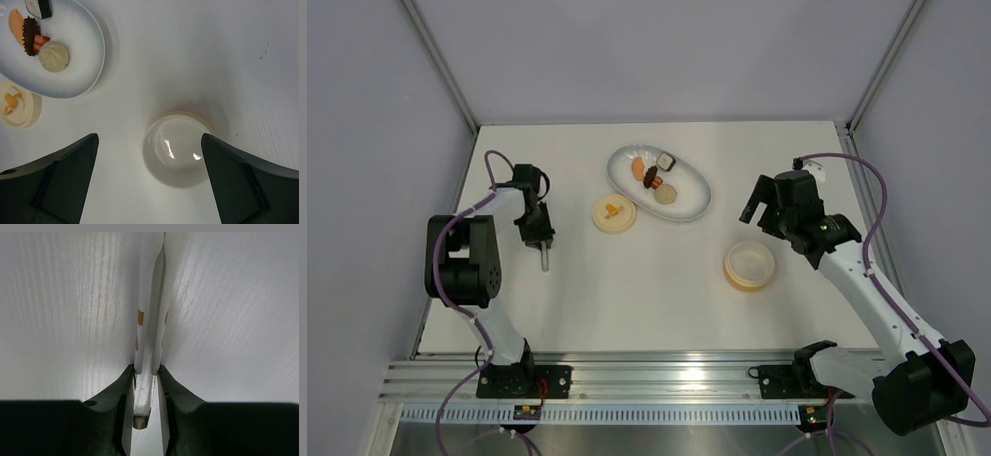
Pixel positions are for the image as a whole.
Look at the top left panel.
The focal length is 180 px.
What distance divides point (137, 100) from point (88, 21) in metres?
0.170

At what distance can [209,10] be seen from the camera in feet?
0.941

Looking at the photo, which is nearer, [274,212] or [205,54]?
[274,212]

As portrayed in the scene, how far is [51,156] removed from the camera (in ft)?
0.314

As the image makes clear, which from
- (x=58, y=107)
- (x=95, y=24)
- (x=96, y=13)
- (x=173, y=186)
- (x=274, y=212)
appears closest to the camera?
(x=274, y=212)

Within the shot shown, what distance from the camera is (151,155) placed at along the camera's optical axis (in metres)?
0.310

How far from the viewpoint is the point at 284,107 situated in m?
0.265

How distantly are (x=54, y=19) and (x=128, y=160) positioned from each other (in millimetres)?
317

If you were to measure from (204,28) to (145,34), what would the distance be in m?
0.100

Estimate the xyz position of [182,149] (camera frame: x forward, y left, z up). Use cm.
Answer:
(30.9, -5.2, -5.9)

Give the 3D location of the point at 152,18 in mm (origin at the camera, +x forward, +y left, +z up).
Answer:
(314, -2, 164)

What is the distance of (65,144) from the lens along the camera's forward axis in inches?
15.24

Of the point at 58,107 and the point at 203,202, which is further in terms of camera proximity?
the point at 58,107

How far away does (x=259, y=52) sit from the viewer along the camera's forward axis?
0.270 meters

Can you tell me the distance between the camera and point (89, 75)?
13.62 inches

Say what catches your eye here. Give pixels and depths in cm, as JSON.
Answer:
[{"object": "lunch box", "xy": [179, 150], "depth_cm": 31.0}, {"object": "dish", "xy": [84, 70], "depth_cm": 35.4}]

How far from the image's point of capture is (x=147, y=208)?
341 mm

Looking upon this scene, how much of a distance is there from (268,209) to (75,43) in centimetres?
38.9
